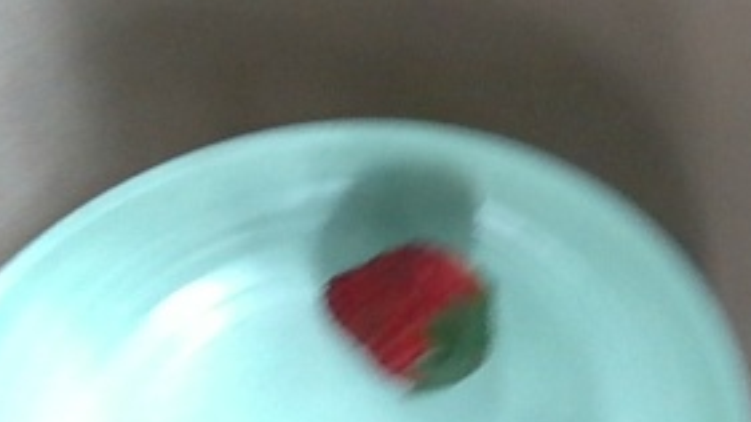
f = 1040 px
I'm about to grab the red strawberry @ (418, 308). How wide is it? Roughly is fine. Don't use digits.
three centimetres
Work out how far the red strawberry @ (418, 308) is from the camera's viewpoint. Roughly is fine. Don't use digits.
twenty-two centimetres
